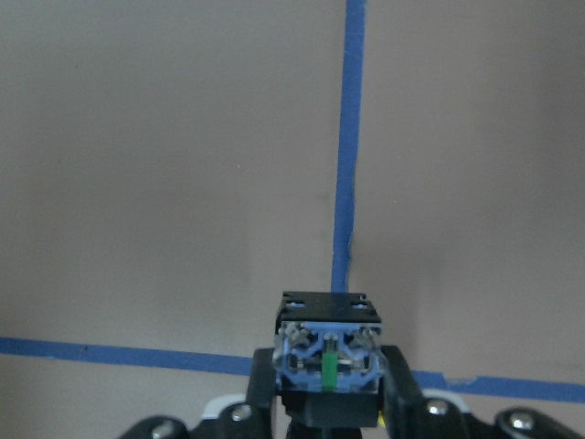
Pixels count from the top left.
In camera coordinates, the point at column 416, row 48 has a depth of 0.208 m.
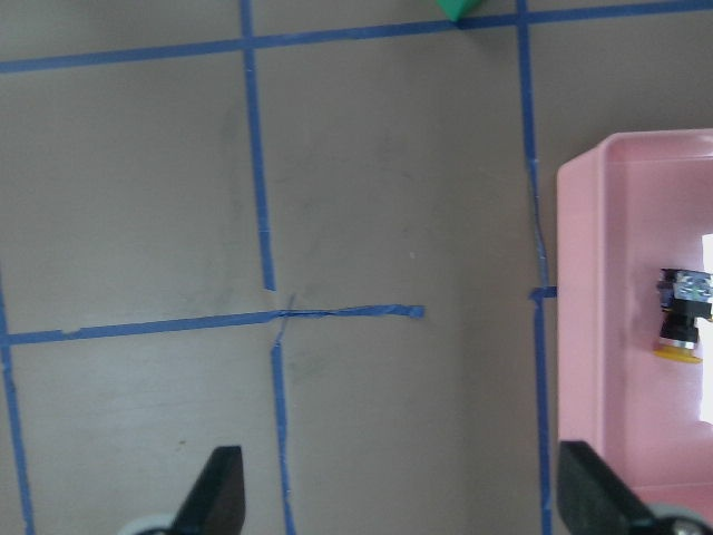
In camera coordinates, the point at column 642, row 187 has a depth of 0.448 m.
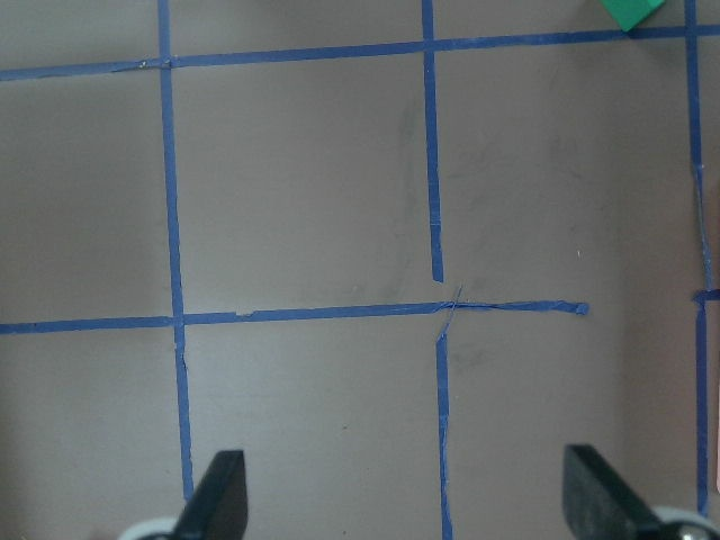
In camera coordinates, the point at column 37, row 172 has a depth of 0.482 m.
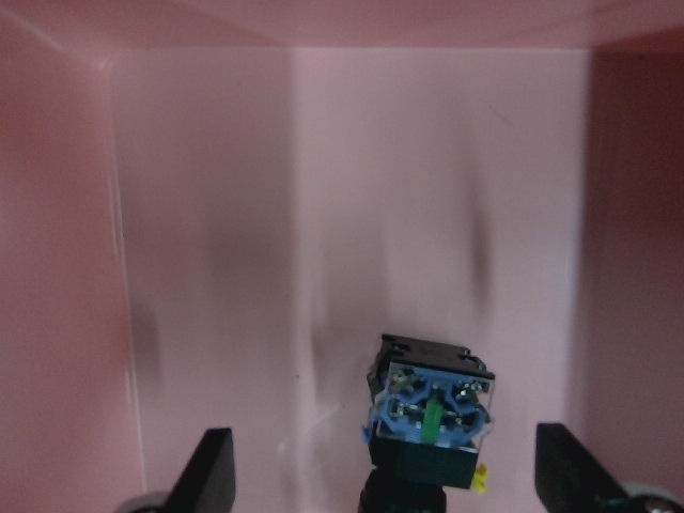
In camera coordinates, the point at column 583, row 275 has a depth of 0.173 m.
